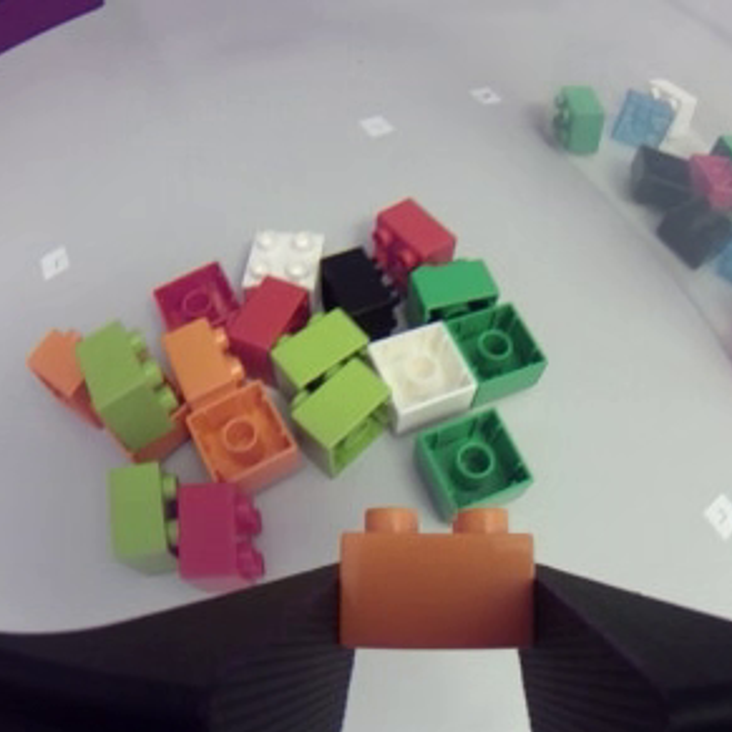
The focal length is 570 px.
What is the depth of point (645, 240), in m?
0.29
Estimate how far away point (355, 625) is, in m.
0.09
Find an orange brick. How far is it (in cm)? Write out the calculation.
Location: (436, 579)
Endpoints: (338, 578), (534, 578)
Apparent size = 534 − 338 = 196 px
Actual size ≈ 3.2 cm
Depth = focal length × actual size / apparent size = 570 × 3.2 / 196 = 9.3 cm
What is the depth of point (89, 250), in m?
0.24
